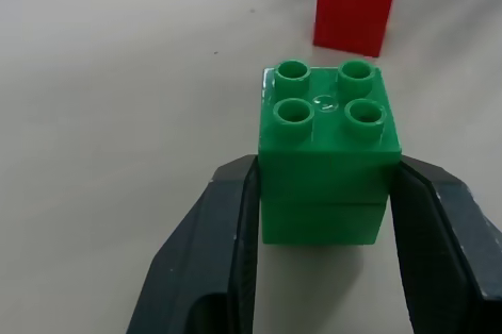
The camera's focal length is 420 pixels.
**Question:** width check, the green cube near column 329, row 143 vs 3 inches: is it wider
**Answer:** no

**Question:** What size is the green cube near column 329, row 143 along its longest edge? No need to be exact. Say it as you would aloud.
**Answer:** two inches

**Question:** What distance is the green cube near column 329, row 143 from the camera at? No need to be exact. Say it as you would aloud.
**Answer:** four inches

